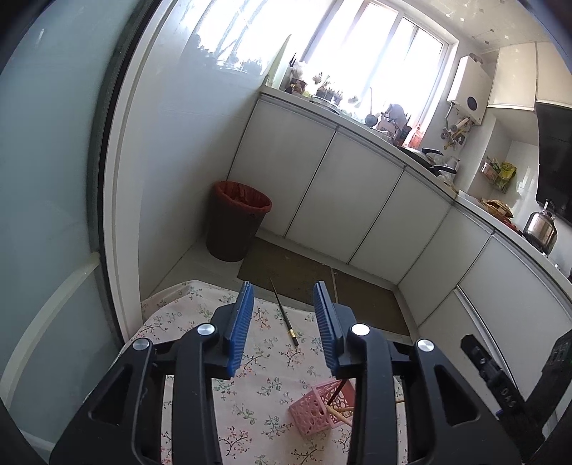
Compare the depth of the spot at pixel (377, 348) and the spot at pixel (357, 121); which is closer to the camera?
Answer:
The spot at pixel (377, 348) is closer.
What's the depth to the spot at pixel (309, 295)?
Answer:
Maybe 101.7 cm.
Estimate how far from the lens the spot at pixel (161, 196) is.
Answer:
Looks like 50.0 cm.
Please report the distance between the lens and the spot at pixel (366, 189).
Answer:
Its depth is about 104.4 cm.
Camera distance of the spot at pixel (394, 236)?
Answer:
Around 114.5 cm.
Depth of the spot at pixel (199, 105) from the viewer?
Answer:
Close to 46.1 cm.
Determine the distance from the spot at pixel (377, 348) to the spot at pixel (199, 105).
Answer:
Looks like 59.6 cm.
What distance is there between the spot at pixel (161, 196) and the spot at pixel (309, 295)?
Answer:
Roughly 77.8 cm.
